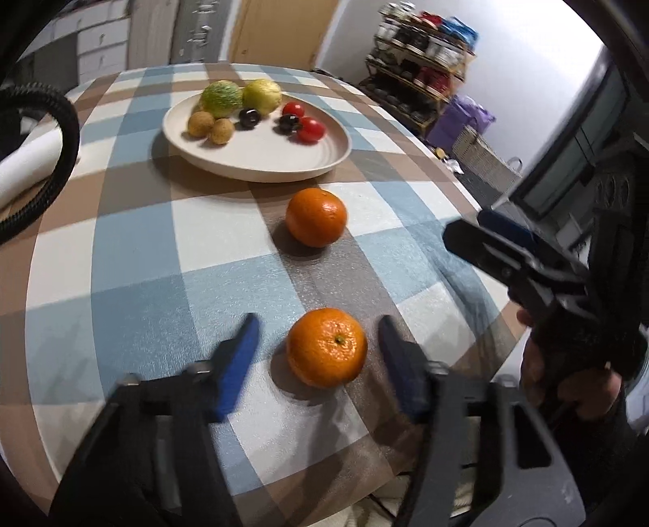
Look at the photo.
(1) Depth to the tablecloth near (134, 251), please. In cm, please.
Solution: 13.1cm
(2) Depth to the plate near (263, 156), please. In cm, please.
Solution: 22.4cm
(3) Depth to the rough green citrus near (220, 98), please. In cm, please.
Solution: 21.7cm
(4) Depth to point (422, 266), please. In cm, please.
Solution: 21.1cm
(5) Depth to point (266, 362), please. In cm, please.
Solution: 12.4cm
